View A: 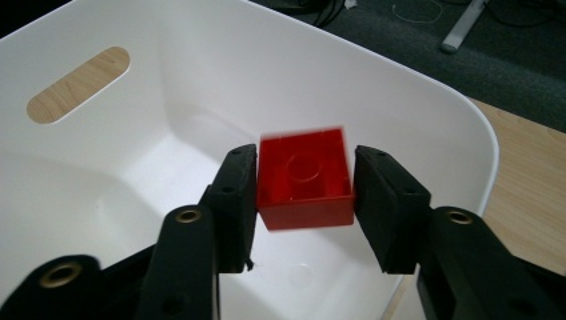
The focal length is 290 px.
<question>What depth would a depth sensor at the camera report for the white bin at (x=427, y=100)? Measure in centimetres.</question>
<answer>14.5</answer>
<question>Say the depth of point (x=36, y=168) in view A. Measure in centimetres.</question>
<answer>21.2</answer>
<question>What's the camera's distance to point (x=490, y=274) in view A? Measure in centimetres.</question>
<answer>5.3</answer>
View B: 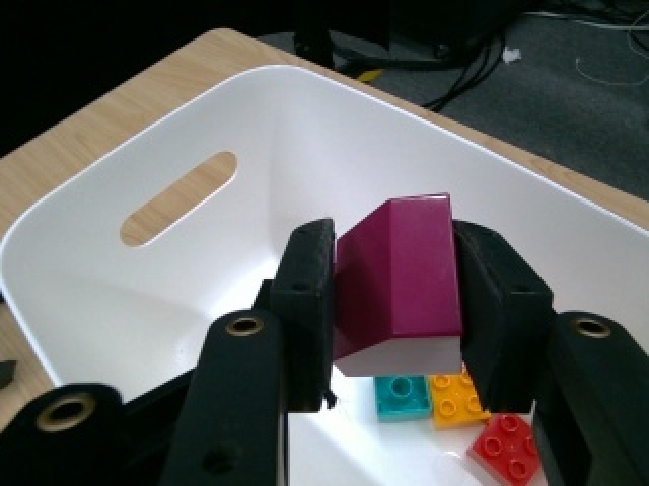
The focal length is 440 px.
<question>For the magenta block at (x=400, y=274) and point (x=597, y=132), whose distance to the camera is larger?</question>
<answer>point (x=597, y=132)</answer>
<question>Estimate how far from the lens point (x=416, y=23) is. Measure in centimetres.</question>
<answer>152.5</answer>
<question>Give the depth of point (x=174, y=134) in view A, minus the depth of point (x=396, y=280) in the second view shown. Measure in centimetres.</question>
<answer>21.4</answer>
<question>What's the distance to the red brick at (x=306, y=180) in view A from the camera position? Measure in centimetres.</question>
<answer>9.9</answer>
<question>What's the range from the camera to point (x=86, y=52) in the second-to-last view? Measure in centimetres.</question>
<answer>20.8</answer>
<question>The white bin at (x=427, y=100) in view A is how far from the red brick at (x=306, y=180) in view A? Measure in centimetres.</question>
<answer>8.8</answer>
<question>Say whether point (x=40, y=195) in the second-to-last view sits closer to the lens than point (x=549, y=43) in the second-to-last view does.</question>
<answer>yes</answer>
